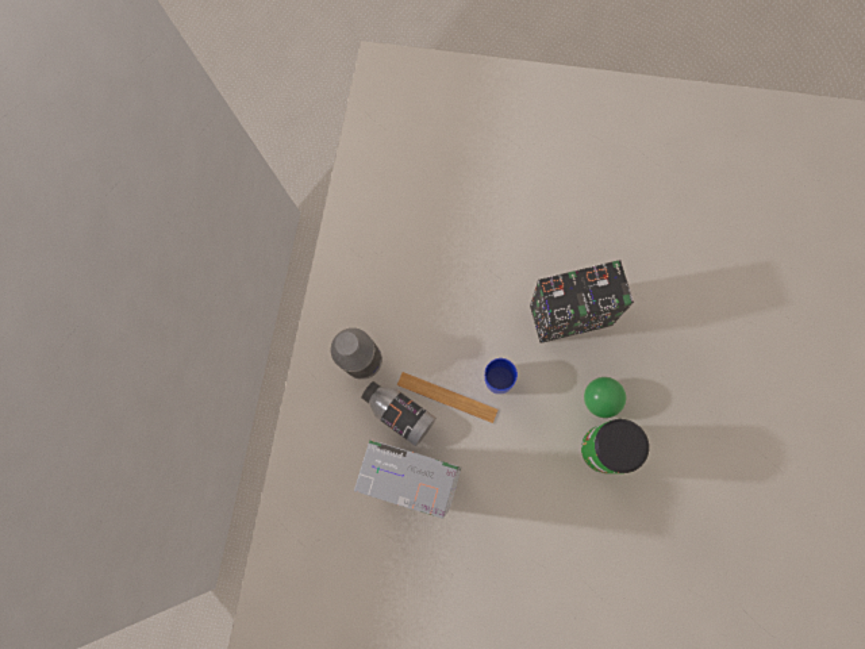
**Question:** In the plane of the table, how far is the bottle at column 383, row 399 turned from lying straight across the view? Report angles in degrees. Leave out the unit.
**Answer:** 36

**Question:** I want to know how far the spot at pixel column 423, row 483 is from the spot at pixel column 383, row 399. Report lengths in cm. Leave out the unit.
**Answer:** 19.0

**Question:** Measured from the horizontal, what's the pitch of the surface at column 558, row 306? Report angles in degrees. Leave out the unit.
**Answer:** 0

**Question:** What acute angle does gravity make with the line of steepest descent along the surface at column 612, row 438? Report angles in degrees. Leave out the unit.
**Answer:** 90

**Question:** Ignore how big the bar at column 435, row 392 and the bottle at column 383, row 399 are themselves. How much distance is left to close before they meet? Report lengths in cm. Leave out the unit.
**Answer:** 1.3

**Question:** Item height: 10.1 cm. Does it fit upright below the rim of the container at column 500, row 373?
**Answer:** No.

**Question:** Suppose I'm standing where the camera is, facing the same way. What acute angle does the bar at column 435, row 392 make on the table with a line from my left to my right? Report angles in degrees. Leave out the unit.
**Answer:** 22

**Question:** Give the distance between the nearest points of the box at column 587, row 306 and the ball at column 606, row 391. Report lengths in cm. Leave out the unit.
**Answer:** 7.0

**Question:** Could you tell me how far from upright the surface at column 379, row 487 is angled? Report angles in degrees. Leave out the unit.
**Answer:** 90

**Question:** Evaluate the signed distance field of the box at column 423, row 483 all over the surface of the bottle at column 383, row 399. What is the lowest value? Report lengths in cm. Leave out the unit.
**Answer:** 0.9

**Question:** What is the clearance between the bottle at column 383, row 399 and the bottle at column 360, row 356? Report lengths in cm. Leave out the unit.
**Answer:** 1.1

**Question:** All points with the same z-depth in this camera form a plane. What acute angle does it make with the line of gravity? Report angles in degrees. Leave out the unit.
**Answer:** 77

